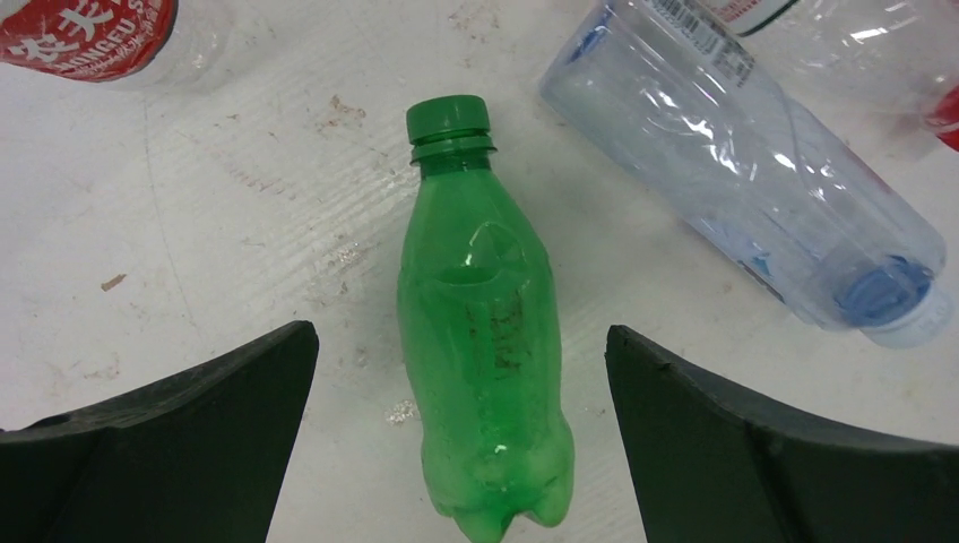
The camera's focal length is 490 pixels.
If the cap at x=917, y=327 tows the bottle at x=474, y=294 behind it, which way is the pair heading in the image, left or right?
right
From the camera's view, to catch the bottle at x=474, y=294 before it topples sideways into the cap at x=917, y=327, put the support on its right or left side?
right
